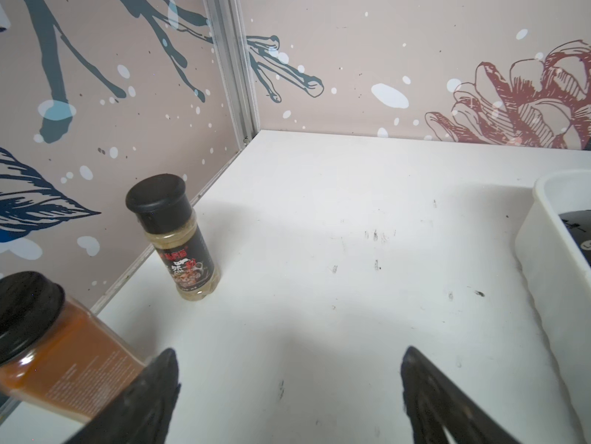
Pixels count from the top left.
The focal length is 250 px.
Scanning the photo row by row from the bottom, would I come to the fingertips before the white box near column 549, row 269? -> yes
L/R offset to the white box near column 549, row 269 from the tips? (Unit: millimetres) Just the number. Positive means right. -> 179
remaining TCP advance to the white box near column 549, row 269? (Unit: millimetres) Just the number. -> 75
